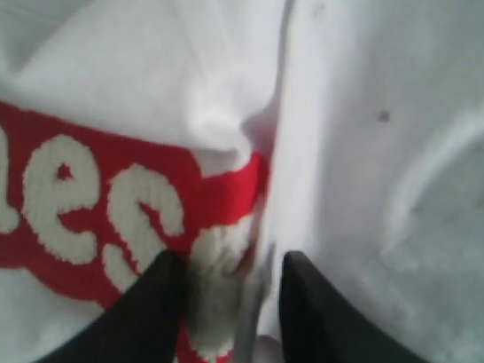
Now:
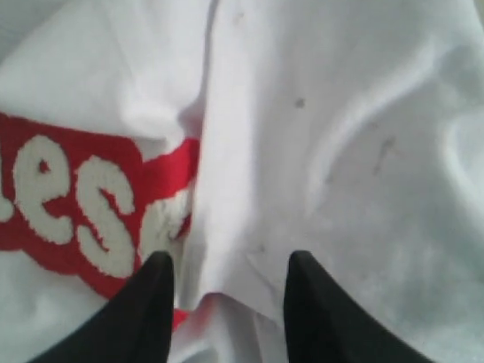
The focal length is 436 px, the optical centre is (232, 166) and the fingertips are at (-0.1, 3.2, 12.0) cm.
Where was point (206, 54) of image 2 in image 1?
[282, 52]
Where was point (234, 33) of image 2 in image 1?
[312, 28]
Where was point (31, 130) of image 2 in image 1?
[51, 128]
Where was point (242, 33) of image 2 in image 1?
[321, 28]
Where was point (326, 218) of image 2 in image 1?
[410, 257]
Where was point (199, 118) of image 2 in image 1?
[270, 128]
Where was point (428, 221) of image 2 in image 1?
out of view
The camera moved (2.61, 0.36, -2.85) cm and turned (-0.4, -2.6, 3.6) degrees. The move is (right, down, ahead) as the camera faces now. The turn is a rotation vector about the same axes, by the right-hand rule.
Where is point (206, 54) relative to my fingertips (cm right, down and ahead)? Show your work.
Match in image 1: (282, 52)
Lens distortion: small
Corrected for the turn = (282, 52) rotated by (0.4, 2.6, -3.6) degrees = (295, 44)
Parallax in x = 295 - 206 = 89 px
Pixels from centre = 295 - 232 = 63 px
Depth = (focal length * move right - pixels from centre * move ahead) / parallax = (436 * 2.61 - 63 * (-2.85)) / 89 = (1137.96 - (-179.55)) / 89 = 1317.51 / 89 = 14.8 cm
Right of the camera = (x - centre x) * depth / focal length = (206 - 232) * 14.8 / 436 = -0.9 cm
Down from the camera = (y - centre y) * depth / focal length = (54 - 166) * 14.8 / 436 = -3.8 cm
From the fingertips = (right, down, depth) - fingertips = (-0.9, -3.8, 14.8) - (-0.1, 3.2, 12.0) = (-0.8, -7.0, 2.8) cm
Would closing now pinch that exact spot? no
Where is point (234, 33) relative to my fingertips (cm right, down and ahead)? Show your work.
Match in image 1: (312, 28)
Lens distortion: small
Corrected for the turn = (312, 28) rotated by (0.4, 2.6, -3.6) degrees = (324, 18)
Parallax in x = 324 - 234 = 90 px
Pixels from centre = 324 - 232 = 92 px
Depth = (focal length * move right - pixels from centre * move ahead) / parallax = (436 * 2.61 - 92 * (-2.85)) / 90 = (1137.96 - (-262.2)) / 90 = 1400.16 / 90 = 15.6 cm
Right of the camera = (x - centre x) * depth / focal length = (234 - 232) * 15.6 / 436 = 0.1 cm
Down from the camera = (y - centre y) * depth / focal length = (33 - 166) * 15.6 / 436 = -4.8 cm
From the fingertips = (right, down, depth) - fingertips = (0.1, -4.8, 15.6) - (-0.1, 3.2, 12.0) = (0.2, -8.0, 3.6) cm
Would closing now pinch that exact spot? no
